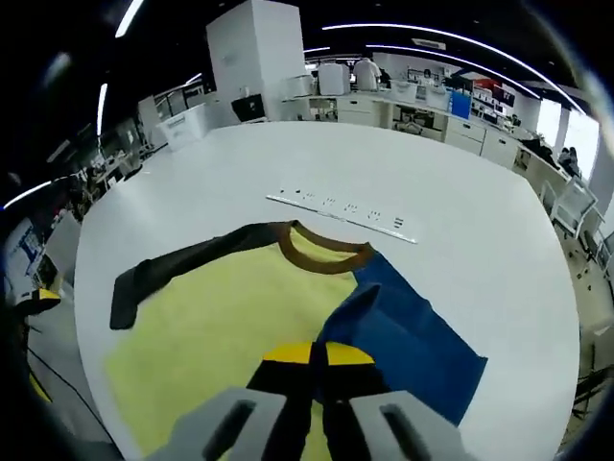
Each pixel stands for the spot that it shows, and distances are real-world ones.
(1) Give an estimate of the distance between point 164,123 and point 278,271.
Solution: 1245 millimeters.
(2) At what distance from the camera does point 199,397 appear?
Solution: 150 millimeters.
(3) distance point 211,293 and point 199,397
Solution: 141 millimeters.
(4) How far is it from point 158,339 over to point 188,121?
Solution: 1218 millimeters.
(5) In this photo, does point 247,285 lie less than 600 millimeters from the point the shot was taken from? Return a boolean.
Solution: True
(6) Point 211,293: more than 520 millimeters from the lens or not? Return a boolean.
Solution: False
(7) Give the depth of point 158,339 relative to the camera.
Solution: 197 millimeters.
